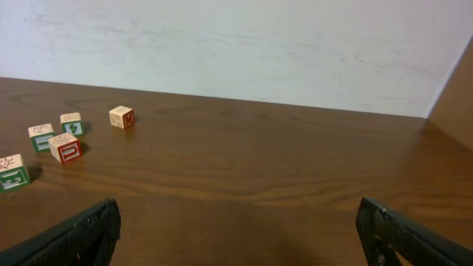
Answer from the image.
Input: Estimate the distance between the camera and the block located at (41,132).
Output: 36.3cm
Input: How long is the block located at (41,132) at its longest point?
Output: 4.1cm
